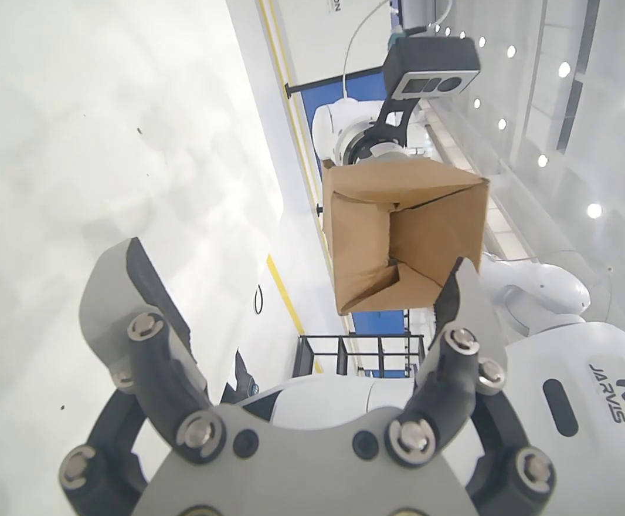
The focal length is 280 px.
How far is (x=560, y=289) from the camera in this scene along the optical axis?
0.48 m

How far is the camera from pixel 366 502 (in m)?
0.05

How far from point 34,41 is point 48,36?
0.01 m

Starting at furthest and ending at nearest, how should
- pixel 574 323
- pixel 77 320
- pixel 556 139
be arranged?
pixel 556 139 → pixel 574 323 → pixel 77 320

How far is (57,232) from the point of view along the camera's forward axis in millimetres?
199

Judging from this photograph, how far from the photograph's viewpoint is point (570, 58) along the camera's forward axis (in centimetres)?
354.9

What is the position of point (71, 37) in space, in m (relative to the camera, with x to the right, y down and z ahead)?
(-0.201, -0.183, 0.204)

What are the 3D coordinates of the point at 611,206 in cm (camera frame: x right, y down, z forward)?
(396.8, -67.5, 348.5)

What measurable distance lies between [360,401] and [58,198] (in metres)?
0.50

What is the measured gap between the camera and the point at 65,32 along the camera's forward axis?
19.9 centimetres

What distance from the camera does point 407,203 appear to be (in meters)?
0.16

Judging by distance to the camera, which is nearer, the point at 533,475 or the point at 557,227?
the point at 533,475

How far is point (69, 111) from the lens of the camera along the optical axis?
20.6 cm

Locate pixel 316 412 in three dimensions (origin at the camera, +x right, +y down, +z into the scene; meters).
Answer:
(0.008, 0.278, 0.510)

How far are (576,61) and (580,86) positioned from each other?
1.143ft

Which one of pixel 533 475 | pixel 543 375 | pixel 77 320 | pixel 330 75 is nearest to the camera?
pixel 533 475

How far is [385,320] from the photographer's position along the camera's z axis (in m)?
3.91

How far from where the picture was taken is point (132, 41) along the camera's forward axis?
0.872ft

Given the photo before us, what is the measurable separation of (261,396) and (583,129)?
5344 millimetres

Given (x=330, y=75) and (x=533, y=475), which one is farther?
(x=330, y=75)

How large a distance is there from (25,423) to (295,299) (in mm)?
2402

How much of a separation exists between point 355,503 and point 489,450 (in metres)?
0.04

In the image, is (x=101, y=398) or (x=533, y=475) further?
(x=101, y=398)
